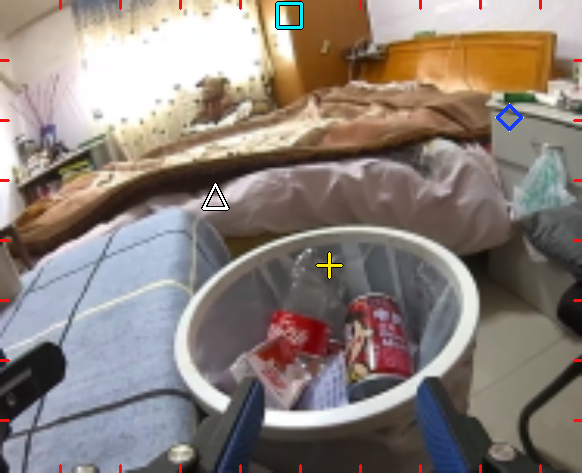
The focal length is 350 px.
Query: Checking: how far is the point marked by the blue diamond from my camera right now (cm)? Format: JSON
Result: {"estimate_cm": 74}
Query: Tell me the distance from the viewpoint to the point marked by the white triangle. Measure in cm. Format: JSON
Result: {"estimate_cm": 77}
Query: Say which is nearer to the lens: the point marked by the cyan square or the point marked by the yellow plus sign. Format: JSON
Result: {"estimate": "point marked by the yellow plus sign"}
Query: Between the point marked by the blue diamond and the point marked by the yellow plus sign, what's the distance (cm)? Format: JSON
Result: {"estimate_cm": 71}
